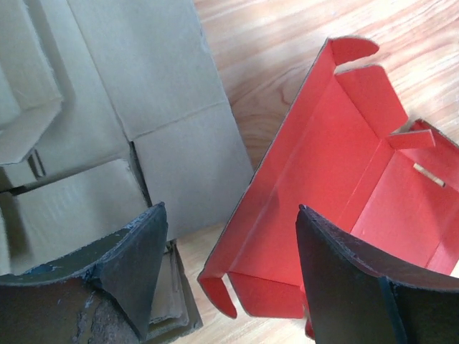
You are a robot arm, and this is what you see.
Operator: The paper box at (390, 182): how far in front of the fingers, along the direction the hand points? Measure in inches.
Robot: about 2.4 inches
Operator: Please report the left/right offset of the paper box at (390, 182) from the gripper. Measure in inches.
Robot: 4.7 inches to the right
